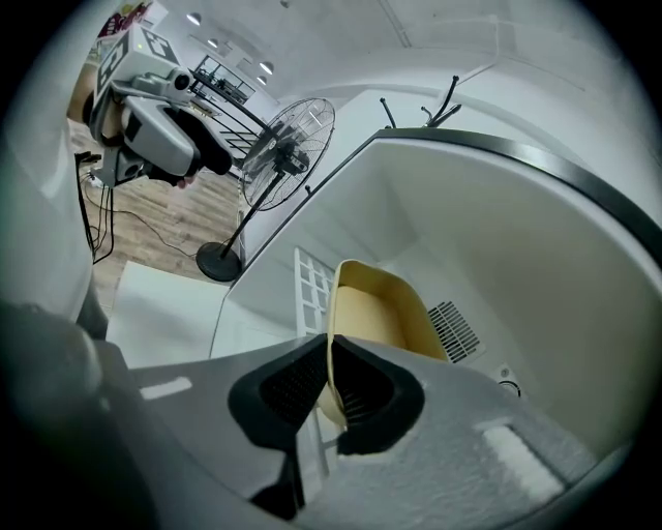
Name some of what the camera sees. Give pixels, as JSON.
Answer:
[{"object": "tan open container", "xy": [383, 317]}]

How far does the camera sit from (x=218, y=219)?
1.59 meters

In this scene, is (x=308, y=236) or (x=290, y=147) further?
(x=290, y=147)

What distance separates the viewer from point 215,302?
310 millimetres

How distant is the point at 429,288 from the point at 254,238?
58.69 inches

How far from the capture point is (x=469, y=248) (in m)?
0.14

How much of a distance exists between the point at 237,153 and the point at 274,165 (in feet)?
10.75

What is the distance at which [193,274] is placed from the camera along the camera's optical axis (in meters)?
0.99

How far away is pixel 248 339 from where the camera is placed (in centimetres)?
29.7

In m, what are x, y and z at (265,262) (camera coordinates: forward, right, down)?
(0.262, -0.116, 0.002)

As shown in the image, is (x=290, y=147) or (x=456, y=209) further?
(x=290, y=147)

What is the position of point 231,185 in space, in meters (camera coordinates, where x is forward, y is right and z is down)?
(2.292, -1.742, -1.309)

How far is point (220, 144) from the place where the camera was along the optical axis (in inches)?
4.40

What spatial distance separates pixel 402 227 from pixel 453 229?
4.69 inches

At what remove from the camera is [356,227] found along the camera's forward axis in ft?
0.82

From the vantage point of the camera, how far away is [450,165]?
90mm

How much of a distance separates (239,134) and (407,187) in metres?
4.56

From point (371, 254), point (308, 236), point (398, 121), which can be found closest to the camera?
point (308, 236)
